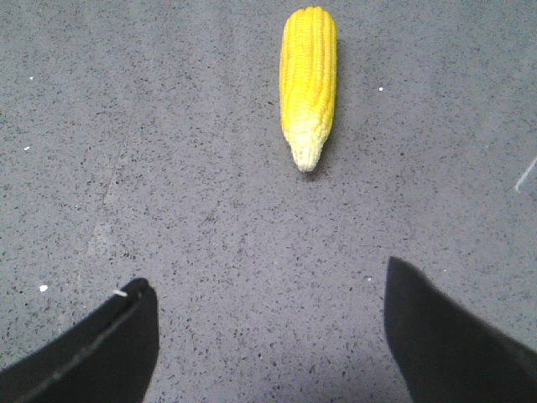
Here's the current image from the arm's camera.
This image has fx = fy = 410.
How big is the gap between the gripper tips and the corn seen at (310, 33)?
0.308 metres
